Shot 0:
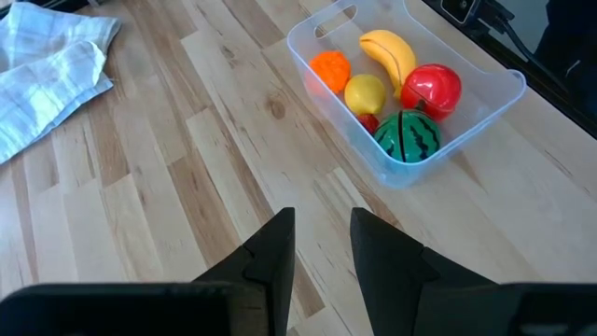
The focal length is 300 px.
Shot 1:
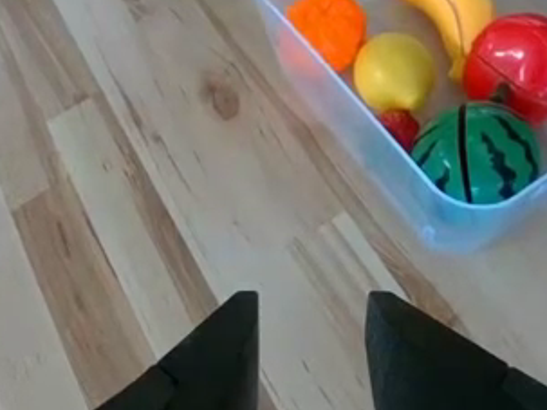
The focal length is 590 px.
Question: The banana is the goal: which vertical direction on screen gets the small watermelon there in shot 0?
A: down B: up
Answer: B

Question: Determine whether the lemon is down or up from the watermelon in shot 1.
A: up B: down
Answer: A

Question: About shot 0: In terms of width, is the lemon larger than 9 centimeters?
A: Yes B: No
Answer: B

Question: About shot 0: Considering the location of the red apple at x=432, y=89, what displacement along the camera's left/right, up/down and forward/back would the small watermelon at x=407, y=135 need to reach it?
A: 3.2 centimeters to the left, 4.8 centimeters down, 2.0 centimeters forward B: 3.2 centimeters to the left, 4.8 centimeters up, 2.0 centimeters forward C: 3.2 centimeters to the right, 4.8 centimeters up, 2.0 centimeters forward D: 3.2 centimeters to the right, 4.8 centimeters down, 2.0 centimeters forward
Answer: C

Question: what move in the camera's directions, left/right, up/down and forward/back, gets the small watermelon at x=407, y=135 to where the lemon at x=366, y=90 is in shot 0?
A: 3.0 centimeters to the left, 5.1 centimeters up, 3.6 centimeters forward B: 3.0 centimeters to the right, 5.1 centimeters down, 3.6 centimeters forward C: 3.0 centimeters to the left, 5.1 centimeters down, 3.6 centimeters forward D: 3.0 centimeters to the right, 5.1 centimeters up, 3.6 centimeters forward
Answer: A

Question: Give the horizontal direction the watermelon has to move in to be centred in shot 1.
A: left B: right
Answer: A

